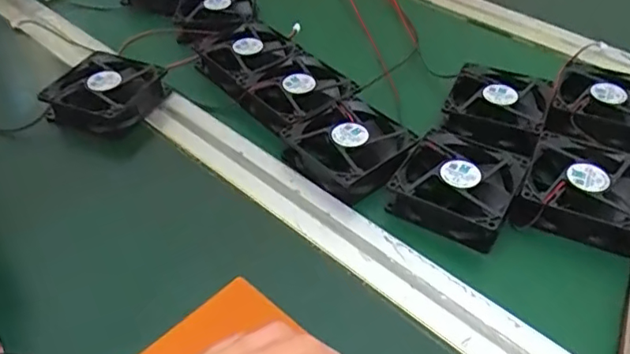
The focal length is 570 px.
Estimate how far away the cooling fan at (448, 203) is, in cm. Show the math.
Edge pixels: (394, 173), (504, 220)
Real size ~ 8.8 cm
Size in pixels = sqrt((504 - 394)**2 + (220 - 173)**2) = 120 px
Depth = focal length * real size / size in pixels = 570 * 8.8 / 120 = 41.8 cm
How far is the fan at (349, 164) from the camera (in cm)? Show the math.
Edge pixels: (294, 123), (385, 184)
Real size ~ 8.5 cm
Size in pixels = sqrt((385 - 294)**2 + (184 - 123)**2) = 110 px
Depth = focal length * real size / size in pixels = 570 * 8.5 / 110 = 44.0 cm
